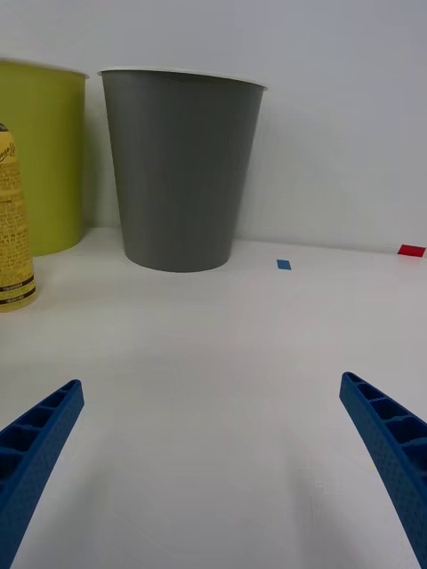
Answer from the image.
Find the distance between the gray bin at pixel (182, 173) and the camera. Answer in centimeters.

Roughly 41 cm from the viewpoint.

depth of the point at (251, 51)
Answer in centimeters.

The camera is 50 cm from the point at (251, 51).

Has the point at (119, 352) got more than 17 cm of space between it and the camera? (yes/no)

Yes

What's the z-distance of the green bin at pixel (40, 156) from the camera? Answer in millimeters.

Its depth is about 424 mm.

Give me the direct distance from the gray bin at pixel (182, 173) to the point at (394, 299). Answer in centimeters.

Roughly 31 cm in a straight line.

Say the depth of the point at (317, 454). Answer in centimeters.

Around 22 cm.

